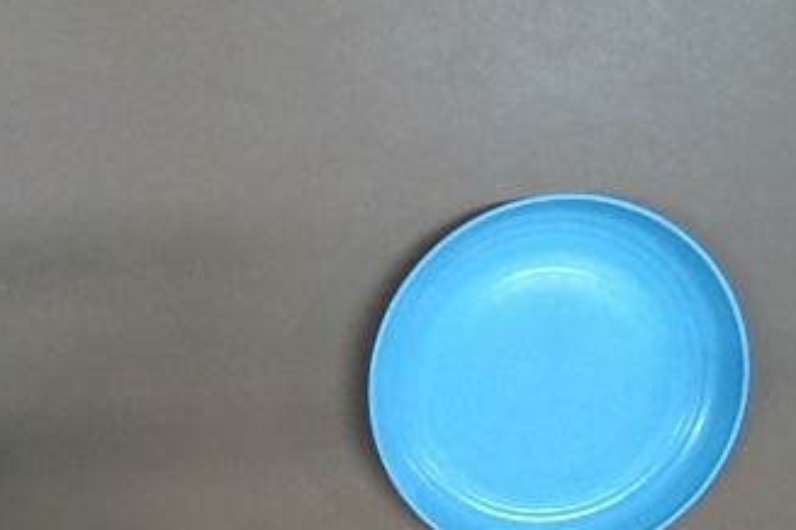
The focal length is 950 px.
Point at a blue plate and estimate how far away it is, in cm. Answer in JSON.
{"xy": [561, 380], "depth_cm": 50.2}
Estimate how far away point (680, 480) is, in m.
0.50
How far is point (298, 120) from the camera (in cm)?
47.4
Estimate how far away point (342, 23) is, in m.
0.47
